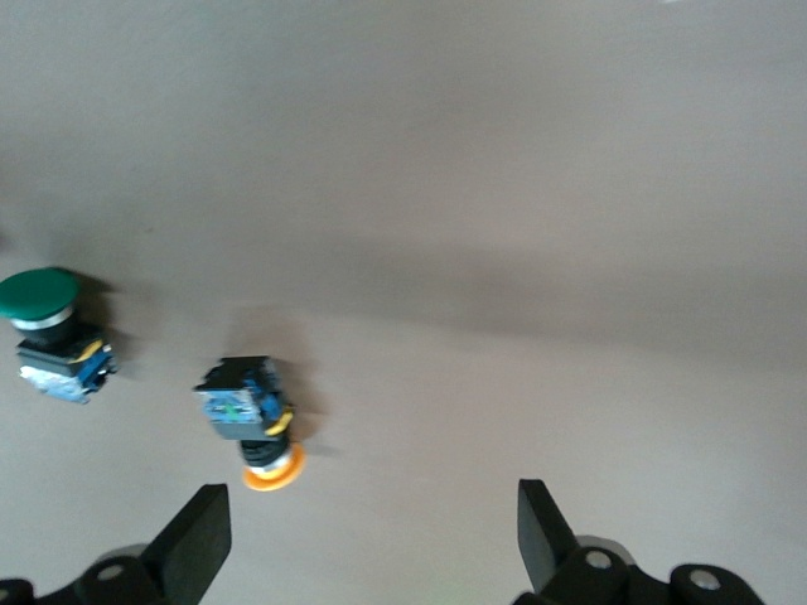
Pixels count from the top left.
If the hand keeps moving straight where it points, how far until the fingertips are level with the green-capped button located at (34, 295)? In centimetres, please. Approx. 10.0 centimetres
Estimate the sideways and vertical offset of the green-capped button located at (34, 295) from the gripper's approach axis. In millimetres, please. Left by 189 millimetres / up by 60 millimetres
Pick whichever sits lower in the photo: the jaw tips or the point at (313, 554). The point at (313, 554)
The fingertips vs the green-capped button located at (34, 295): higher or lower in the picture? Lower
